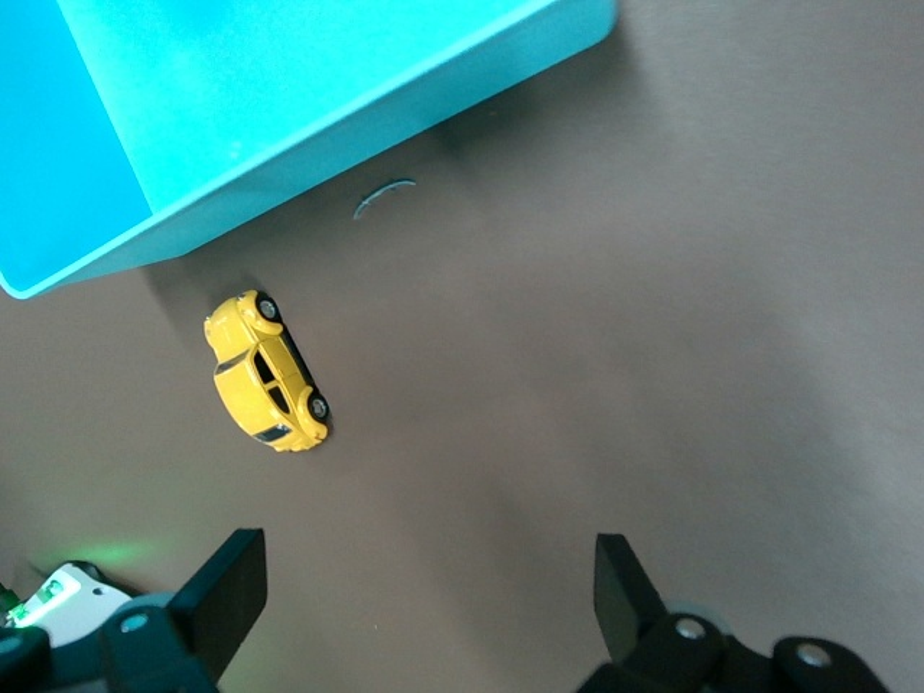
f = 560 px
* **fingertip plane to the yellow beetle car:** 17.4 cm
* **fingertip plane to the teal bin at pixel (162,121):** 19.2 cm
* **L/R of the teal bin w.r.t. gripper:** Left
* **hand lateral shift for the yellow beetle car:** Left by 11.1 cm
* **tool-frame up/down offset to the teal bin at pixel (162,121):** Up by 18.7 cm
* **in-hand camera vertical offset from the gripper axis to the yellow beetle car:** Up by 2.9 cm
